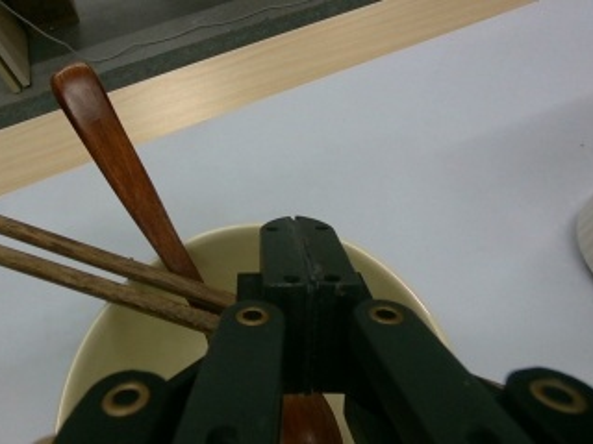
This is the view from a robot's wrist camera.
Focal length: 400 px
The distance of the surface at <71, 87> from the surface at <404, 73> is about 23.4cm.
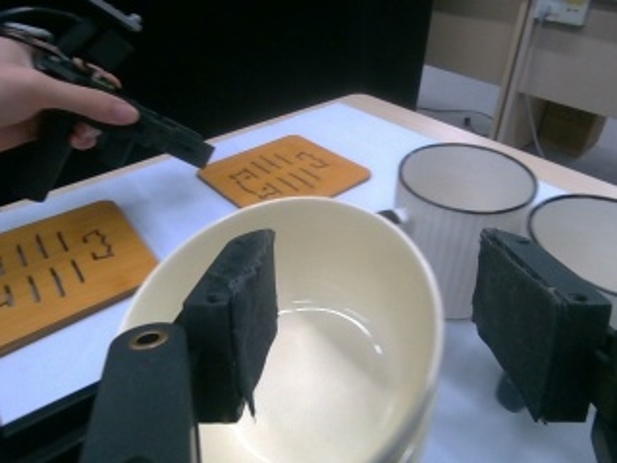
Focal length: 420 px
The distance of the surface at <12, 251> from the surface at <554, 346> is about 40.7cm.
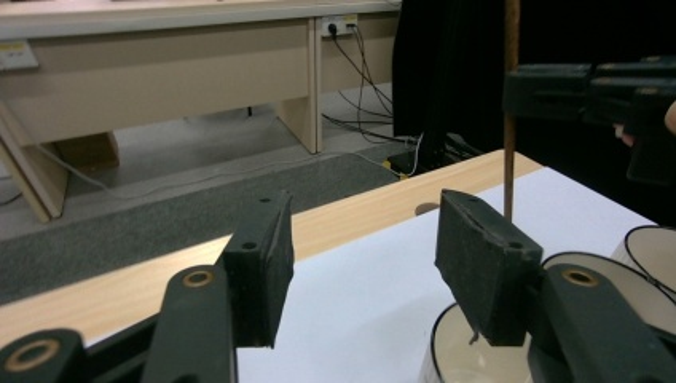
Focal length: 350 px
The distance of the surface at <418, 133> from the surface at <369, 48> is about 47.1cm.
